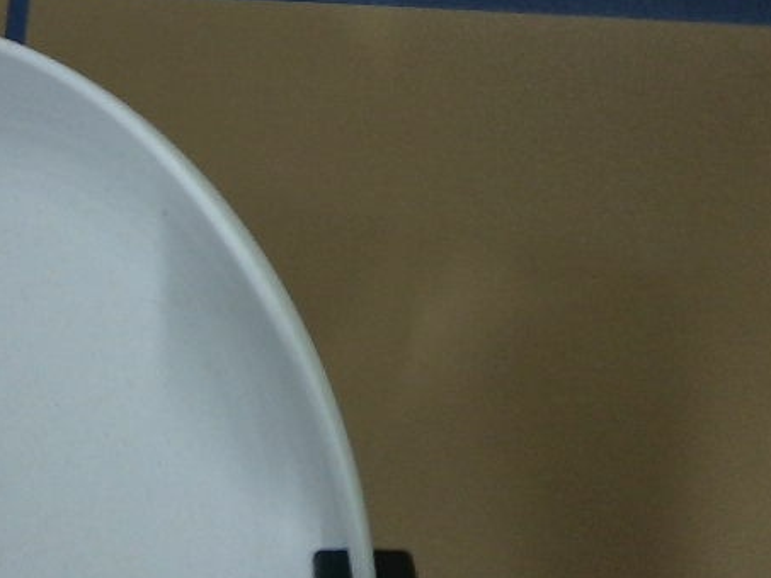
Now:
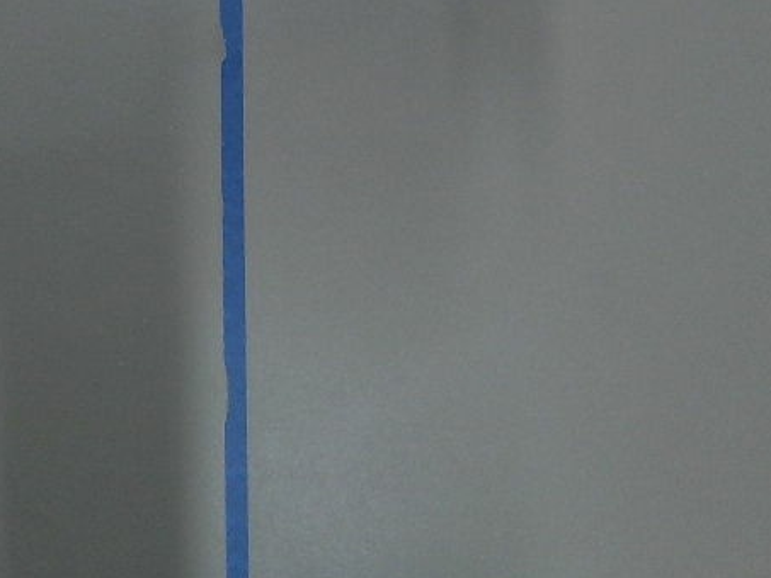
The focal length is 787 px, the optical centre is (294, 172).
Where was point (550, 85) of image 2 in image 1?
out of view
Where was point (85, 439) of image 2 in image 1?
out of view
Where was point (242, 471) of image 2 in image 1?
out of view
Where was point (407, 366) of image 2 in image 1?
out of view
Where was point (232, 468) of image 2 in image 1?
out of view
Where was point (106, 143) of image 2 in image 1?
out of view
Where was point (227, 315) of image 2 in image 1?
out of view
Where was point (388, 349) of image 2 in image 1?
out of view
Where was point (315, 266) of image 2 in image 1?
out of view
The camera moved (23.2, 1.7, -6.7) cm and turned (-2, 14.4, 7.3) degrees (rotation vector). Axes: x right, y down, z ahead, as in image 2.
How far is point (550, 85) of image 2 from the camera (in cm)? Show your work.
Match in image 1: out of view, so can't triangulate
Depth ~ 34.2 cm
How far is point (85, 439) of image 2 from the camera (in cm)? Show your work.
Match in image 1: out of view, so can't triangulate
Depth ~ 35.1 cm
